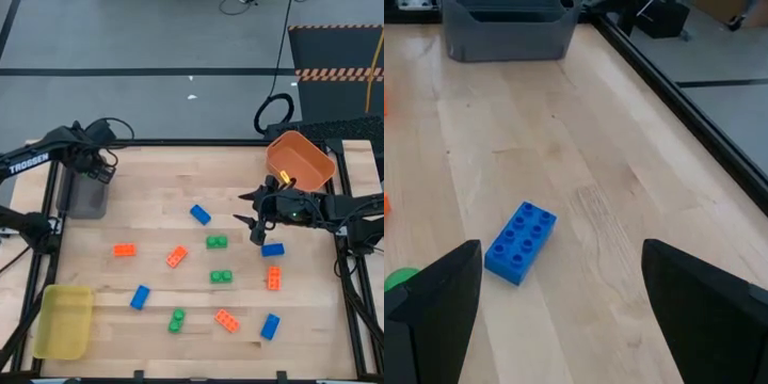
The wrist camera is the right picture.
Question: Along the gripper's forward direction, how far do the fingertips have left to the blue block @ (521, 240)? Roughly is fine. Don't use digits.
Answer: One hundred forty-one millimetres

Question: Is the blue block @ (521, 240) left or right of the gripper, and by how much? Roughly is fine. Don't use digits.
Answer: Fifteen millimetres left

